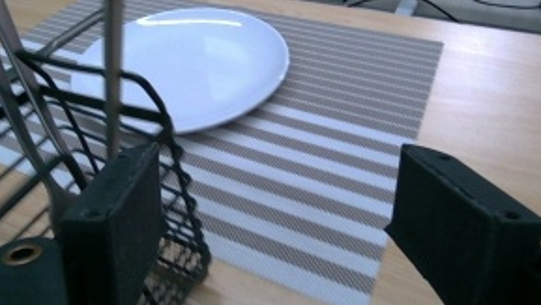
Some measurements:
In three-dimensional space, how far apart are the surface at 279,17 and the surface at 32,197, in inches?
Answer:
12.4 in
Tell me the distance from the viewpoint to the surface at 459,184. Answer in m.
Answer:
0.080 m
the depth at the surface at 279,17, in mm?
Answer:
461 mm
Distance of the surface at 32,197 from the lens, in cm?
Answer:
28.4 cm
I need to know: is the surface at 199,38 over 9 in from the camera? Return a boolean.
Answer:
True
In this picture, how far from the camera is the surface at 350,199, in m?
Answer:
0.280 m
